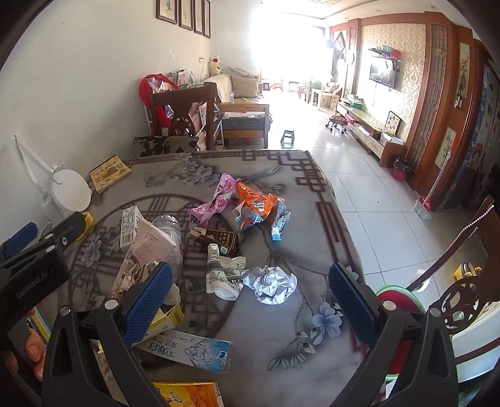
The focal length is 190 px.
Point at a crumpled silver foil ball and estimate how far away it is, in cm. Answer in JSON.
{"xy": [270, 283], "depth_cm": 25.0}
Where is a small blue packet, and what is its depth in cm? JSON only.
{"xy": [280, 224], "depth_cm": 36.0}
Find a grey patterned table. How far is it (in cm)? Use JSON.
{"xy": [281, 338], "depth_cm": 23.4}
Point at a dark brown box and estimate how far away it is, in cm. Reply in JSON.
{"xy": [219, 239], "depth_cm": 33.7}
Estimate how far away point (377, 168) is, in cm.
204.5
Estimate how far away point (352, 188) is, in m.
1.727
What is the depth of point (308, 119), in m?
3.259
